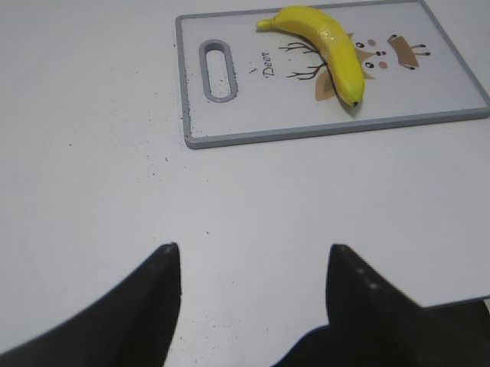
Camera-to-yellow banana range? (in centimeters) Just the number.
45.8
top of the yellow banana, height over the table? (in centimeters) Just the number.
3.8
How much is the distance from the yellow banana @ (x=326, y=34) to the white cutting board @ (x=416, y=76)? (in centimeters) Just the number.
12.1
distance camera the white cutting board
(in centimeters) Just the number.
45.9
